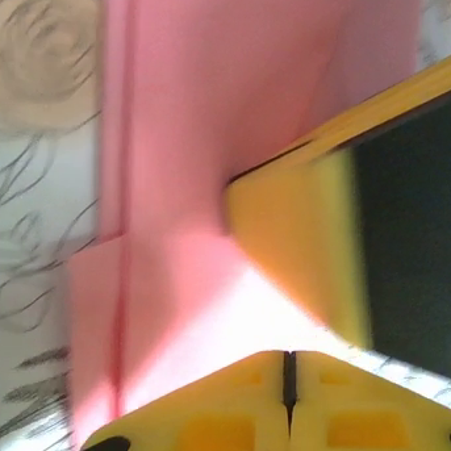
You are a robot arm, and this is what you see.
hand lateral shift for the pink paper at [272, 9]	0.3 cm to the left
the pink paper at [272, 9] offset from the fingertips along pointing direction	4.8 cm
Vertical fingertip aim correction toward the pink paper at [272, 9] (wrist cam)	up
